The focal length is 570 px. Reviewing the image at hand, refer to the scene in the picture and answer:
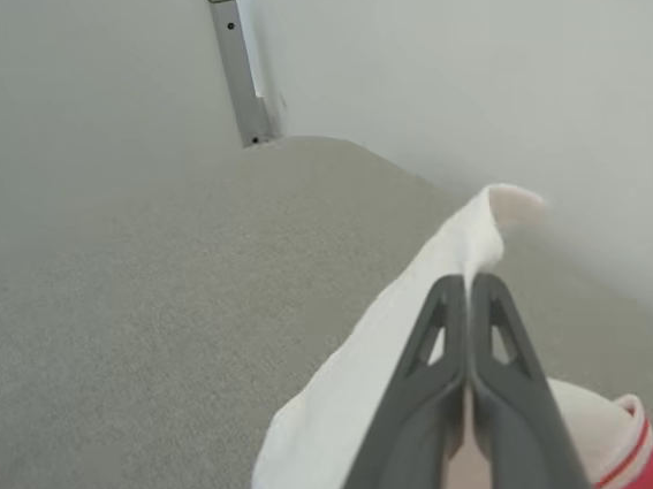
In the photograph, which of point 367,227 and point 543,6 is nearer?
point 367,227

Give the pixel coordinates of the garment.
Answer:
(305, 465)

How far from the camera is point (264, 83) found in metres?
1.062

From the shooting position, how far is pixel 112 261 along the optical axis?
45.2 centimetres

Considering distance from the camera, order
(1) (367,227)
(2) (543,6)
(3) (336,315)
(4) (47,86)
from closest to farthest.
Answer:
(3) (336,315)
(1) (367,227)
(2) (543,6)
(4) (47,86)

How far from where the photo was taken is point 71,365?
0.378 m

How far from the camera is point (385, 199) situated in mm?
472

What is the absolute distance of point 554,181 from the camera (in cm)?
56.5

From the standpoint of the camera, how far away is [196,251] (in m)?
0.446

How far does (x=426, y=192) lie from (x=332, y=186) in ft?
0.265

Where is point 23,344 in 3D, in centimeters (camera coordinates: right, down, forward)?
(-17.8, 6.1, 40.2)

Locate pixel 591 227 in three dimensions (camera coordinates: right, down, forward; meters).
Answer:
(0.269, -0.017, 0.539)

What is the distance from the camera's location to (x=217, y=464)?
11.98 inches

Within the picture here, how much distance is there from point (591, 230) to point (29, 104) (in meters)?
0.799

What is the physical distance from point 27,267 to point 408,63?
1.564ft

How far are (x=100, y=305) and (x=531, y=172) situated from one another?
41.9 centimetres

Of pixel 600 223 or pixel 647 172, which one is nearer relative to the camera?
pixel 647 172

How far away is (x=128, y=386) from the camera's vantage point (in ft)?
1.168
